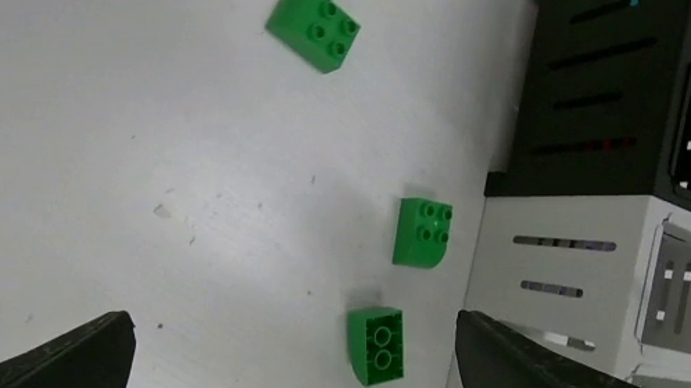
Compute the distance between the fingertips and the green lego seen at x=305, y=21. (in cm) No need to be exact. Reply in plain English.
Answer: Straight-line range from the fingertips to the green lego seen at x=305, y=21: 23 cm.
